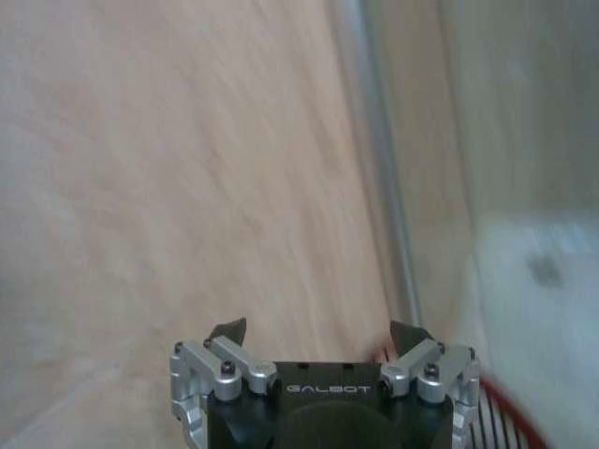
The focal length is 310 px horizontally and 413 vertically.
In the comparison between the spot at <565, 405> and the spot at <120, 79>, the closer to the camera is the spot at <120, 79>.
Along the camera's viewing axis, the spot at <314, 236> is 38.7 cm out.
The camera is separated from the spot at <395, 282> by 49.1 cm.
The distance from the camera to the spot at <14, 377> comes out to 18.8 cm.
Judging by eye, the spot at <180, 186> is 26.4 cm from the camera.
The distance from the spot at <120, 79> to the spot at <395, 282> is 41.4 cm.
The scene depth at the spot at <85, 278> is 21.4 cm.
